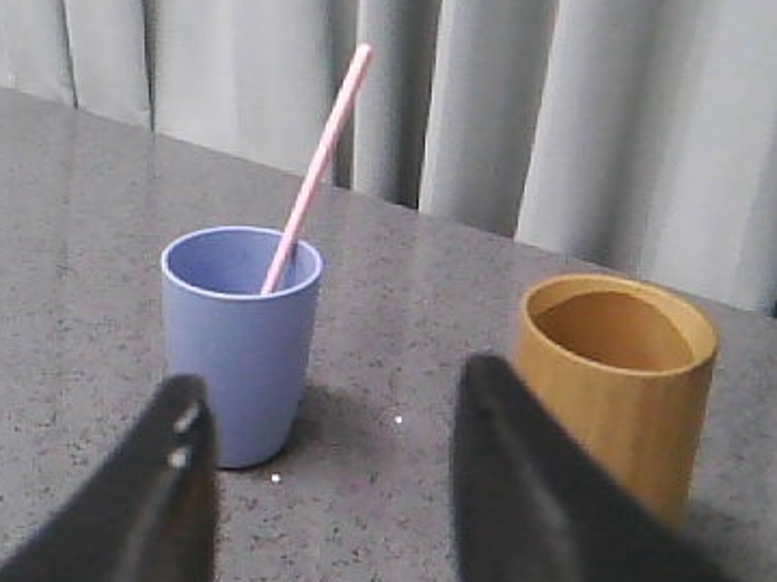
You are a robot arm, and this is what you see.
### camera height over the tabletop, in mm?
~338 millimeters

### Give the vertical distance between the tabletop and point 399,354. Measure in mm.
~0 millimeters

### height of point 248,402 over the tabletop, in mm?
~44 millimeters

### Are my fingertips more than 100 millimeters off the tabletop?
yes

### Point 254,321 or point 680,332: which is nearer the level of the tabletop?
point 254,321

